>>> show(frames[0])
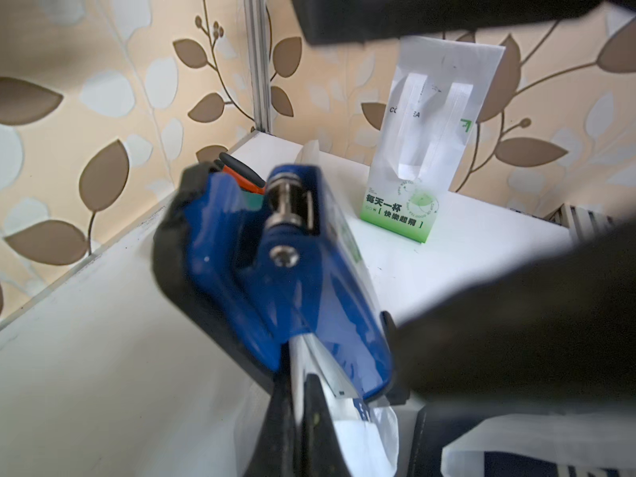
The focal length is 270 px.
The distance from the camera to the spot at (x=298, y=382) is 8.3 cm.
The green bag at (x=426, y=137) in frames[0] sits 38.6 cm from the camera.
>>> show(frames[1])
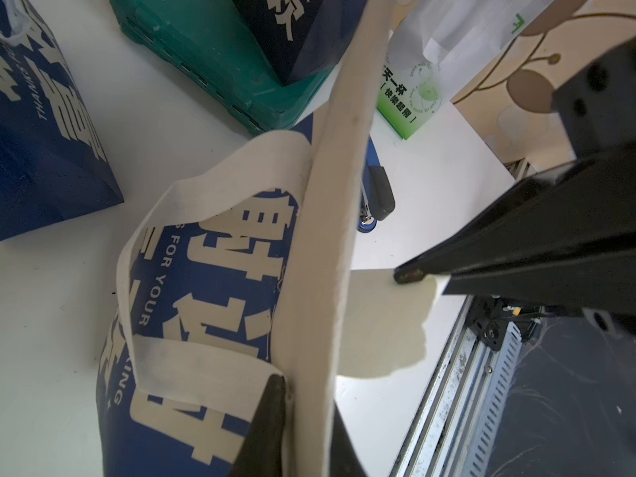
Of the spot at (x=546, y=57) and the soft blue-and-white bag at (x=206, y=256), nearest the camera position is the soft blue-and-white bag at (x=206, y=256).
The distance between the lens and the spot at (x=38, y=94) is 17.5 cm.
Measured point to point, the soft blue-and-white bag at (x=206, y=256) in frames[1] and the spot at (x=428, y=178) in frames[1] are 42.2 cm apart.
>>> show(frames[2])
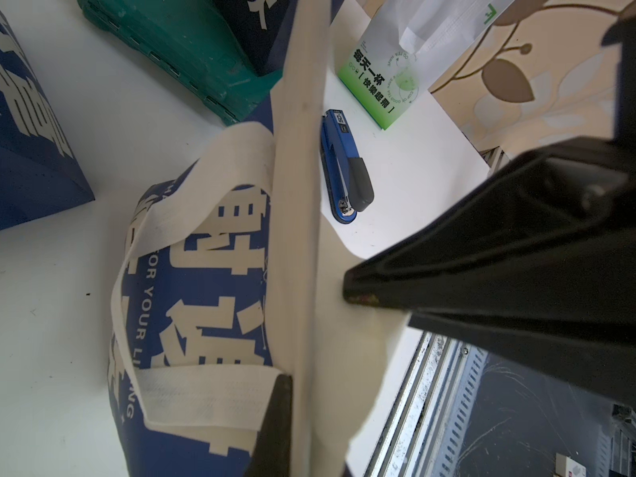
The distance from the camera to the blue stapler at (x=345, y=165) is 36.2 cm.
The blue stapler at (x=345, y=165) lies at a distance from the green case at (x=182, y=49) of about 22.6 cm.
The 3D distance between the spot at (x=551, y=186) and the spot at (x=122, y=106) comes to 37.7 cm.
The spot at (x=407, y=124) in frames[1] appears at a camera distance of 45.0 cm.
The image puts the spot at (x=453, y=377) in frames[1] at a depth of 40.1 cm.
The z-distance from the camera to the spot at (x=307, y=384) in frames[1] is 7.4 cm.
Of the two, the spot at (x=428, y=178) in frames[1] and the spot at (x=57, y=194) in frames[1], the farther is the spot at (x=428, y=178) in frames[1].
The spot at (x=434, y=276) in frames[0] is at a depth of 43.6 cm.
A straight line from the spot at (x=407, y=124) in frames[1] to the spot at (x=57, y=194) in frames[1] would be 46.1 cm long.
